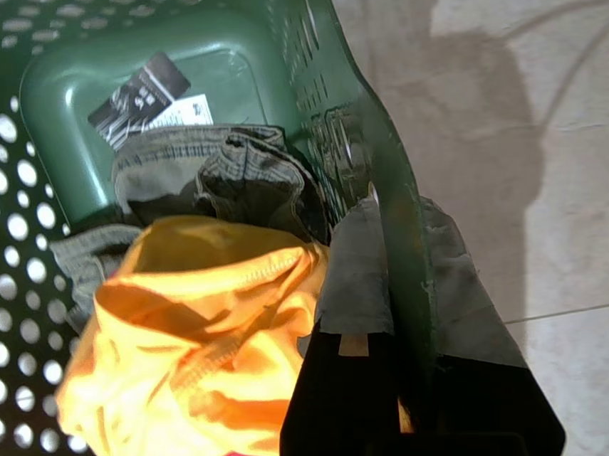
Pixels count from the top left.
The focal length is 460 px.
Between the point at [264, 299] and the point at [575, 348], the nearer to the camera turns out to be the point at [264, 299].
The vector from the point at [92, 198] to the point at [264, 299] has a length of 21.0 cm.
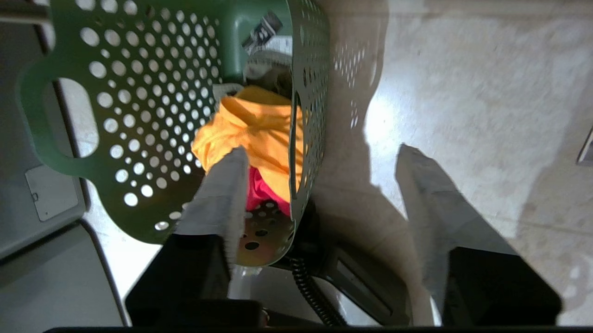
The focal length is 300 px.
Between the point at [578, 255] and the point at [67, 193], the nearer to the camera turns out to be the point at [578, 255].
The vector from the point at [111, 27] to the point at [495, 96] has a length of 59.4 cm.
